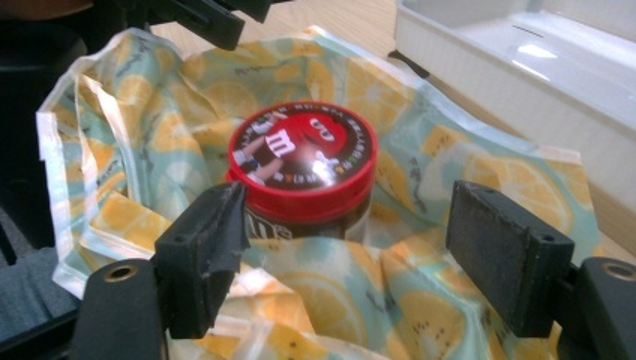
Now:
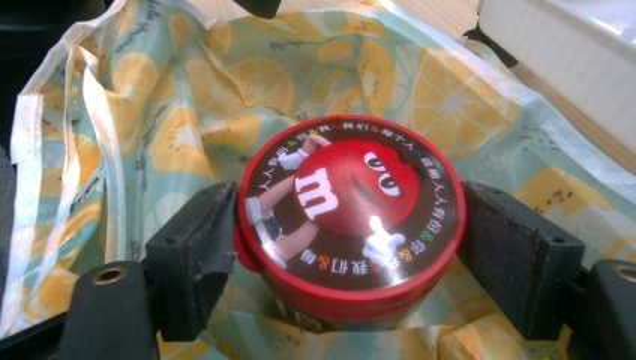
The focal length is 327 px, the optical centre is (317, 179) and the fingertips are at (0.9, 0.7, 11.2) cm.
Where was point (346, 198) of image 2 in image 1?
[300, 143]
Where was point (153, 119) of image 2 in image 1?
[150, 123]
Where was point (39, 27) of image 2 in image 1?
[36, 67]
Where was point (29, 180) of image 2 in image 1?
[56, 170]
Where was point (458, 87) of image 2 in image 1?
[374, 81]
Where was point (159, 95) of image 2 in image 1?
[151, 108]
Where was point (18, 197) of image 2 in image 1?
[50, 182]
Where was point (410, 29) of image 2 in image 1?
[338, 46]
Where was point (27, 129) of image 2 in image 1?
[49, 135]
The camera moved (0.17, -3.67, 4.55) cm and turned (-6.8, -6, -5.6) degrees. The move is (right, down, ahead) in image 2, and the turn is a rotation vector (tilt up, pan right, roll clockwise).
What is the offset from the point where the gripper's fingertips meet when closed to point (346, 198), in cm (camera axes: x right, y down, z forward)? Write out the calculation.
Match in image 1: (300, 143)
Lens distortion: small
Corrected for the turn = (300, 143) rotated by (6.8, 6, 5.6) degrees = (340, 103)
Parallax in y = 103 - 198 = -95 px
Pixels from centre = 103 - 179 = -76 px
Depth = (focal length * move down - pixels from centre * move ahead) / parallax = (327 * (-3.67) - (-76) * 4.55) / (-95) = (-1200.09 - (-345.8)) / (-95) = -854.29 / (-95) = 9.0 cm
Right of the camera = (x - centre x) * depth / focal length = (346 - 317) * 9.0 / 327 = 0.8 cm
Down from the camera = (y - centre y) * depth / focal length = (198 - 179) * 9.0 / 327 = 0.5 cm
From the fingertips = (right, down, depth) - fingertips = (0.8, 0.5, 9.0) - (0.9, 0.7, 11.2) = (-0.1, -0.2, -2.2) cm
Is that point where the fingertips would close? yes
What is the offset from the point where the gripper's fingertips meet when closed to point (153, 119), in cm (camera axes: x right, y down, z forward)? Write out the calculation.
Match in image 1: (150, 123)
Lens distortion: small
Corrected for the turn = (150, 123) rotated by (6.8, 6, 5.6) degrees = (195, 71)
Parallax in y = 71 - 119 = -48 px
Pixels from centre = 71 - 179 = -108 px
Depth = (focal length * move down - pixels from centre * move ahead) / parallax = (327 * (-3.67) - (-108) * 4.55) / (-48) = (-1200.09 - (-491.4)) / (-48) = -708.69 / (-48) = 14.8 cm
Right of the camera = (x - centre x) * depth / focal length = (153 - 317) * 14.8 / 327 = -7.4 cm
Down from the camera = (y - centre y) * depth / focal length = (119 - 179) * 14.8 / 327 = -2.7 cm
From the fingertips = (right, down, depth) - fingertips = (-7.4, -2.7, 14.8) - (0.9, 0.7, 11.2) = (-8.3, -3.4, 3.6) cm
Is that point where the fingertips would close? no
